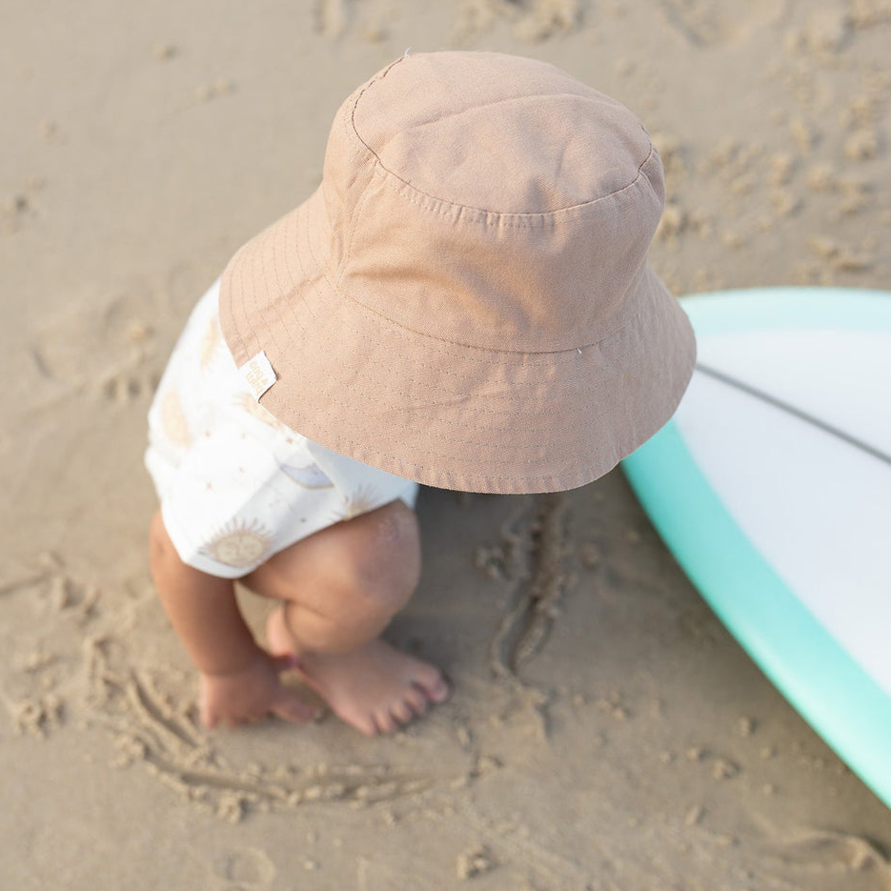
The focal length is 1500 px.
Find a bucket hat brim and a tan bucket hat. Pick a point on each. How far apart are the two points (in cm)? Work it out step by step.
Bucket hat brim: pixel (447, 378), depth ~ 81.3 cm
Tan bucket hat: pixel (468, 284), depth ~ 78.3 cm
Gap in the image plane ~ 5.0 cm
Depth gap = 81.3 - 78.3 = 3.0 cm
Straight-line distance = sqrt(gap in the image plane**2 + depth gap**2) = sqrt(5.0**2 + 3.0**2) = 5.8 cm
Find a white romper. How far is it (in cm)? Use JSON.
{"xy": [244, 461], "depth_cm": 88.6}
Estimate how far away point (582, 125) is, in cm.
79.7
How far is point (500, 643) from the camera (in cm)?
114.5
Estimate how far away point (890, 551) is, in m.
1.083
